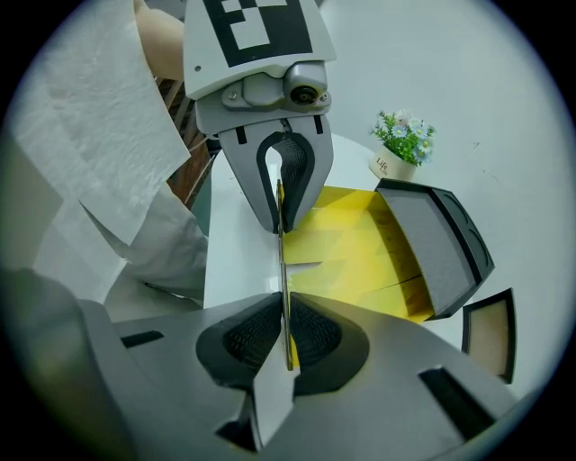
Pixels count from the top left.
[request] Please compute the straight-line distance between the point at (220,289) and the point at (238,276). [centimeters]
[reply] About 2.8 cm
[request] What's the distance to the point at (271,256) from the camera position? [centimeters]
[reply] About 18.9 cm
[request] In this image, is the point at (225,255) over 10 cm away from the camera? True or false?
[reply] True
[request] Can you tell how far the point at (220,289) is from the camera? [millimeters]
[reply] About 159 mm
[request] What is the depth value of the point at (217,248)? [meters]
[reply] About 0.192 m
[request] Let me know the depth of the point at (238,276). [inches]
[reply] About 6.7 in
